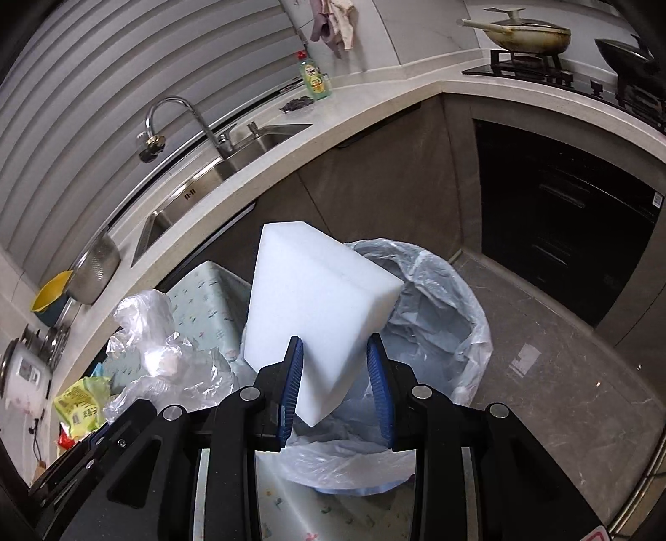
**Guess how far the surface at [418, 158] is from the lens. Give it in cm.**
About 68.2 cm.

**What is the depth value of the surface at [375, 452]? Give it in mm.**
I'd say 159 mm.

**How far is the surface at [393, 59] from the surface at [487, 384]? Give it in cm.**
Approximately 113.9 cm.

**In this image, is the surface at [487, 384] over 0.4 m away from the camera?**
yes

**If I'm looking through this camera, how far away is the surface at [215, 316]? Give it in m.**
Somewhere near 0.343 m.

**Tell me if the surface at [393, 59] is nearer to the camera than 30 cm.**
no

